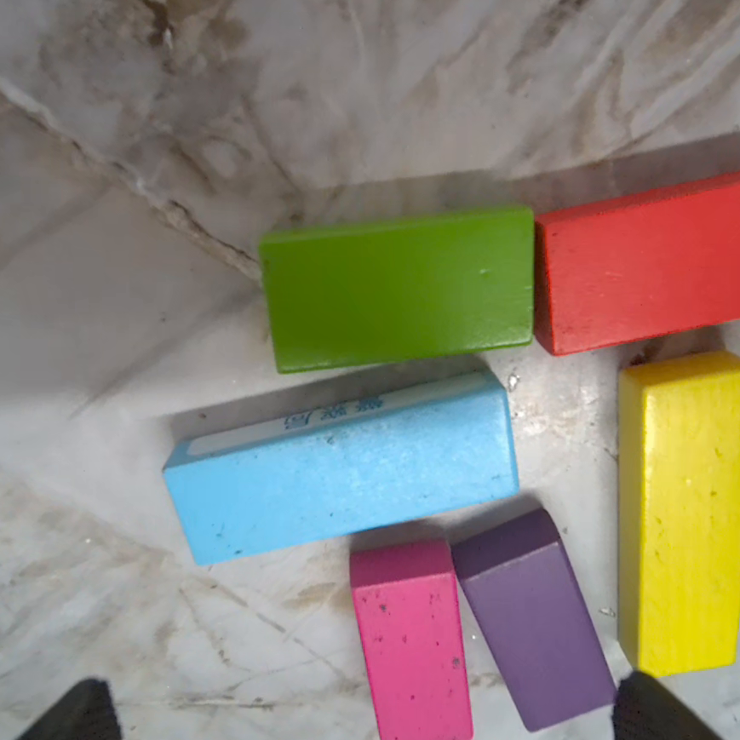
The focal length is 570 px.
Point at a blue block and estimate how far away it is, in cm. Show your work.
Location: (411, 453)
Edge pixels: (175, 507), (510, 430)
Apparent size = √((510 − 175)² + (507 − 430)²) = 344 px
Actual size ≈ 8.5 cm
Depth = focal length × actual size / apparent size = 570 × 8.5 / 344 = 14.1 cm
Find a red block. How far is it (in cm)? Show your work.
Location: (695, 255)
Edge pixels: (664, 188), (693, 327)
Apparent size = √((693 − 664)² + (327 − 188)²) = 142 px
Actual size ≈ 3.1 cm
Depth = focal length × actual size / apparent size = 570 × 3.1 / 142 = 12.4 cm
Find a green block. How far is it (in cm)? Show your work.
Location: (422, 286)
Edge pixels: (268, 303), (533, 275)
Apparent size = √((533 − 268)² + (303 − 275)²) = 266 px
Actual size ≈ 5.9 cm
Depth = focal length × actual size / apparent size = 570 × 5.9 / 266 = 12.6 cm
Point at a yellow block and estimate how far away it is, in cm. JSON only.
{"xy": [690, 404], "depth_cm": 14.2}
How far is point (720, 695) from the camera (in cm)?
19.3
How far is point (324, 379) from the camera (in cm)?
15.0
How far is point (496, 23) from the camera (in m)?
0.12
